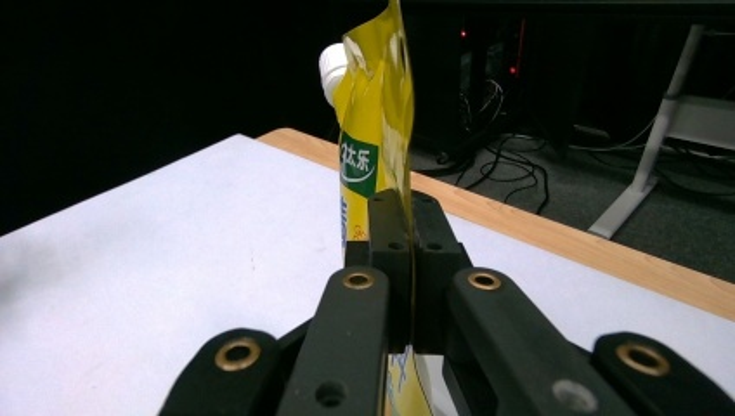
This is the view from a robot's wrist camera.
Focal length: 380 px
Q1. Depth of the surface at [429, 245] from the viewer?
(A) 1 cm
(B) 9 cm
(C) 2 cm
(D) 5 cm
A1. B

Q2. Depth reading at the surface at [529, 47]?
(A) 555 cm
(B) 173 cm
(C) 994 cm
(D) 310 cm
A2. B

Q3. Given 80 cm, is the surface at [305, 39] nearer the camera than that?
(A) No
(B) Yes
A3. A

